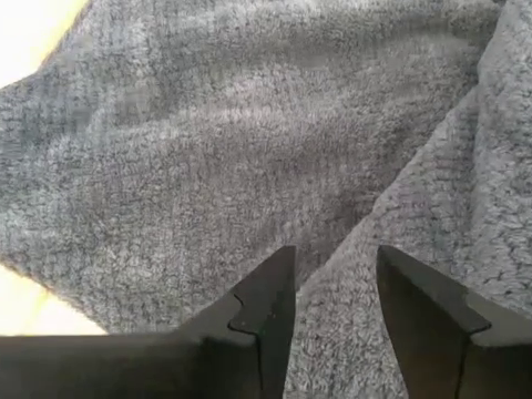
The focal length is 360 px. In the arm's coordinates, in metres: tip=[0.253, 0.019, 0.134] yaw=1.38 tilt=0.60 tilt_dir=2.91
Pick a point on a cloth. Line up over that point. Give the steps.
Cloth: pixel (224, 129)
Where the gripper would land: (319, 279)
Gap right in the image ≈ -0.061 m
Gap up in the image ≈ 0.092 m
Image right, in the arm's axes = (cos(yaw), sin(yaw)) = (cos(1.38), sin(1.38)) = (0.190, 0.982)
Image up, in the arm's axes = (-sin(yaw), cos(yaw)) = (-0.982, 0.190)
Move = gap right × image right + gap up × image up = -0.061 × (0.190, 0.982) + 0.092 × (-0.982, 0.190) = (-0.102, -0.042) m
New position = tip + move = (0.253, 0.019) + (-0.102, -0.042) = (0.151, -0.023) m
Distance to move = √((-0.102)² + (-0.042)²) = 0.110 m
Lined up already (within 0.02 m)? 0.110 ≥ 0.02, so no
